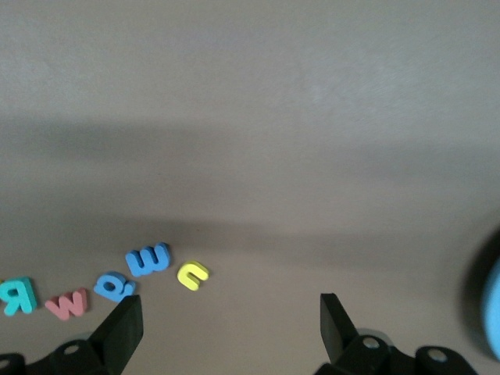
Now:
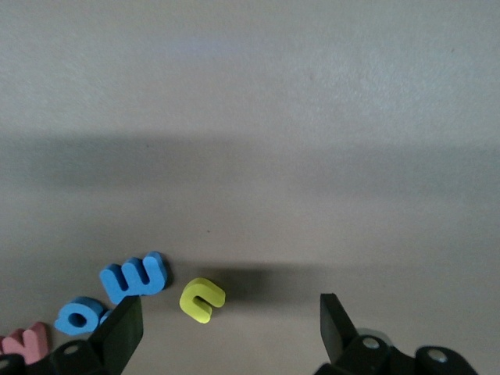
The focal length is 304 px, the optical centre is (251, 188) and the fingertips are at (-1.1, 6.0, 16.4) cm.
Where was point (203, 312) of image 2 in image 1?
[193, 283]
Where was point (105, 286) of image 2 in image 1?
[129, 264]
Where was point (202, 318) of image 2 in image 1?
[193, 287]
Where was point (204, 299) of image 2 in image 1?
[194, 274]
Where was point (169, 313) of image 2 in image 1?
[171, 283]
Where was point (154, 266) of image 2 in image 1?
[161, 252]
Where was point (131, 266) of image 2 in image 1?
[146, 252]
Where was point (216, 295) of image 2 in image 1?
[203, 272]
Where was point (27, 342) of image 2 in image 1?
[75, 300]
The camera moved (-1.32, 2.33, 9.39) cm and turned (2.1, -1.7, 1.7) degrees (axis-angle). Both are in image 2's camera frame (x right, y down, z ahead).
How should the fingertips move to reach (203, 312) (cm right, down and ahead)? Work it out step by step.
Match in image 1: (193, 283)
Lens distortion: small
Without the rotation = (193, 283) rotated by (-2.1, 1.7, -1.7) degrees = (205, 296)
Shift in y = 296 − 312 = -16 px
Pixels from centre = 296 − 188 = 108 px
Depth = (focal length × move down − pixels from centre × move ahead) ÷ shift = (304 × 2.33 − 108 × 9.39) ÷ (-16) = (708.32 − 1014.12) ÷ (-16) = -305.8 ÷ (-16) = 19.1 cm
Right of the camera = (x − centre x) × depth ÷ focal length = (203 − 251) × 19.1 ÷ 304 = -3.0 cm
Down from the camera = (y − centre y) × depth ÷ focal length = (312 − 188) × 19.1 ÷ 304 = 7.8 cm
From the fingertips = (right, down, depth) − fingertips = (-3.0, 7.8, 19.1) − (-1.1, 6.0, 16.4) = (-1.9, 1.8, 2.7) cm
Would the fingertips close on that exact spot? no
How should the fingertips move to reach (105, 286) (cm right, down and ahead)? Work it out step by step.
Match in image 1: (129, 264)
Lens distortion: small
Without the rotation = (129, 264) rotated by (-2.1, 1.7, -1.7) degrees = (141, 278)
Shift in x = 141 − 105 = 36 px
Pixels from centre = 141 − 251 = -110 px
Depth = (focal length × move right − pixels from centre × move ahead) ÷ shift = (304 × (-1.32) − (-110) × 9.39) ÷ 36 = (-401.28 − (-1032.9)) ÷ 36 = 631.62 ÷ 36 = 17.5 cm
Right of the camera = (x − centre x) × depth ÷ focal length = (105 − 251) × 17.5 ÷ 304 = -8.4 cm
Down from the camera = (y − centre y) × depth ÷ focal length = (286 − 188) × 17.5 ÷ 304 = 5.6 cm
From the fingertips = (right, down, depth) − fingertips = (-8.4, 5.6, 17.5) − (-1.1, 6.0, 16.4) = (-7.3, -0.4, 1.1) cm
Would the fingertips close on that exact spot? no
